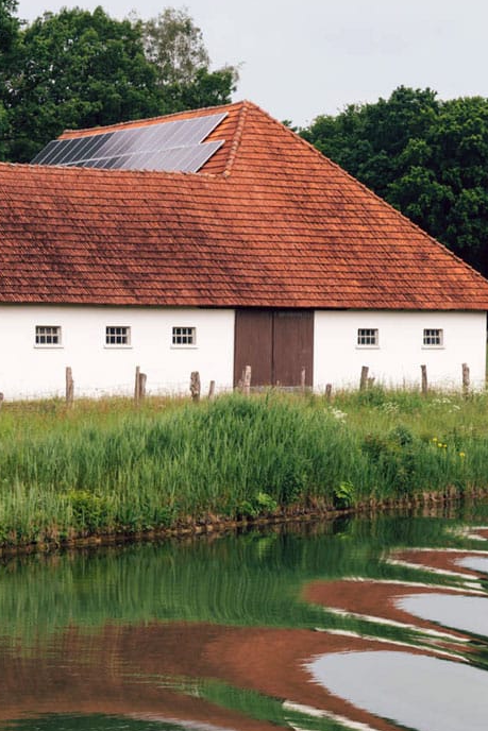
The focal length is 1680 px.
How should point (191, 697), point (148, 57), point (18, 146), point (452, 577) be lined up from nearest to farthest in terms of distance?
point (191, 697)
point (452, 577)
point (18, 146)
point (148, 57)

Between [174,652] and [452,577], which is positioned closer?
[174,652]

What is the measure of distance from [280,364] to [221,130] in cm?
837

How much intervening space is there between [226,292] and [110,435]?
47.1ft

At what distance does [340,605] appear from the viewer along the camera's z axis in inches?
664

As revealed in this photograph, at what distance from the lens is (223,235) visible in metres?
38.0

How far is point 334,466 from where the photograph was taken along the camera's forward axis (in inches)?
958

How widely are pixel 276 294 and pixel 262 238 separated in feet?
6.97

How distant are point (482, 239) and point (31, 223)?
126 feet

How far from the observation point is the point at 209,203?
39.0m

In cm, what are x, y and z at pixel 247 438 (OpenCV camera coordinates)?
(4, 102, 2353)

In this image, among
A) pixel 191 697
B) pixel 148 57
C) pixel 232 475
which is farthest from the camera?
pixel 148 57

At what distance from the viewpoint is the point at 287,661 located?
14229 mm

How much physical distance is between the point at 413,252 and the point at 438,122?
1322 inches

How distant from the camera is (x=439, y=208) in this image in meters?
71.7

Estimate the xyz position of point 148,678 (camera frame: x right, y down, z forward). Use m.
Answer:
(-0.78, 2.55, 13.59)

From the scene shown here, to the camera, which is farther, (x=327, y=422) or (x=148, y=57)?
(x=148, y=57)

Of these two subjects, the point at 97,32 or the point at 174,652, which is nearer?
the point at 174,652

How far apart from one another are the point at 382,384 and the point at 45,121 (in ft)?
72.9

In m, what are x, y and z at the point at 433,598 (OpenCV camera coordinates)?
(1.94, 2.39, 17.18)

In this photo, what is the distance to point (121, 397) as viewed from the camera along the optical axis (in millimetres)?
31521

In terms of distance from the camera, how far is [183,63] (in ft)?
227

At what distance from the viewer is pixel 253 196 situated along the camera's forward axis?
39917 millimetres
